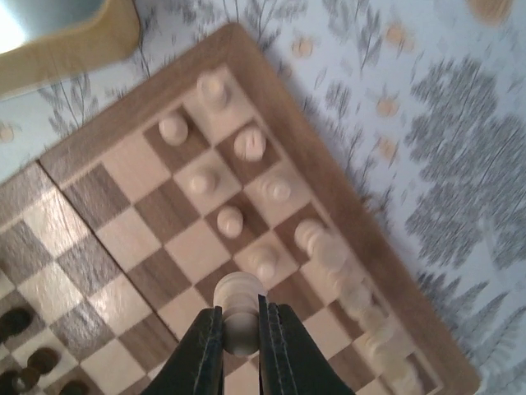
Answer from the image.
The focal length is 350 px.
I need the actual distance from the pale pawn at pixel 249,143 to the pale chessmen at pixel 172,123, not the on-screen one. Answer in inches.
About 2.1 in.
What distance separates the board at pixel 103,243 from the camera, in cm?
Estimated at 21.2 cm.
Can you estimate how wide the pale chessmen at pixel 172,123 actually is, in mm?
I'd say 17 mm.
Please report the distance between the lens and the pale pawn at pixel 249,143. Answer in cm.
I'd say 17.4 cm.
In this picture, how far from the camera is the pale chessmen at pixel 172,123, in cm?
I'd say 20.3 cm.
